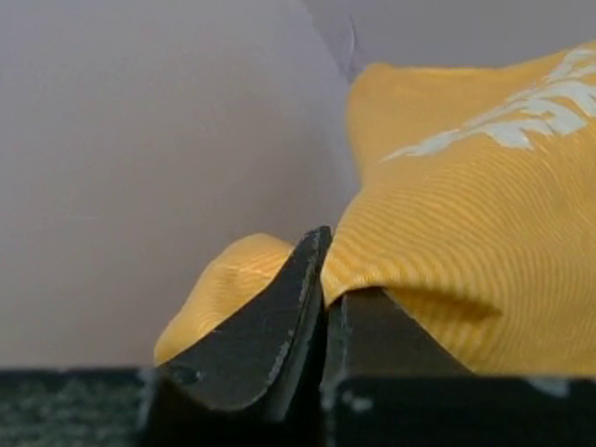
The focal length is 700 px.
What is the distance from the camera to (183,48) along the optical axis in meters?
0.411

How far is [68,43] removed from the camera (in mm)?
325

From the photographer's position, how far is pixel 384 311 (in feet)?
0.322

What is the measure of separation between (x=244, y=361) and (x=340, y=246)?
0.037 metres

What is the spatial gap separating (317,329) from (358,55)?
575 millimetres

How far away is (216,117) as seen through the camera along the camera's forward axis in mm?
437

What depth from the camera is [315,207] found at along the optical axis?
55.5 centimetres

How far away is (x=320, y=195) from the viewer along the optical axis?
56.6 centimetres

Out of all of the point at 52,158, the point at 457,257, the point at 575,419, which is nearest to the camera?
the point at 575,419

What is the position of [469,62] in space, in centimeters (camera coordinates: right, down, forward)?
(16.1, -15.1, 63.3)

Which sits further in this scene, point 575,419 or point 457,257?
point 457,257

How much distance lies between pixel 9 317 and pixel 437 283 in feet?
0.704

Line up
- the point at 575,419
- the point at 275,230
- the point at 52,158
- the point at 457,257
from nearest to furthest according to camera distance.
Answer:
1. the point at 575,419
2. the point at 457,257
3. the point at 52,158
4. the point at 275,230

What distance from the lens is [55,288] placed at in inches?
11.84

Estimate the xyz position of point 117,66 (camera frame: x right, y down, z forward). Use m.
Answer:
(-0.090, -0.080, 0.354)

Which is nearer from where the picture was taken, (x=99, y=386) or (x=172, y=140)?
(x=99, y=386)

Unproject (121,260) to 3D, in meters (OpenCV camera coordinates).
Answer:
(-0.083, 0.017, 0.339)

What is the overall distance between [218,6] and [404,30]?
0.697 ft

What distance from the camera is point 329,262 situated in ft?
0.383

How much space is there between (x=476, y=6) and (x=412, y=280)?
1.704 feet

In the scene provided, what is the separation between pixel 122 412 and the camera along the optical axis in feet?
0.113

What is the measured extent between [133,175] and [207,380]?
292mm
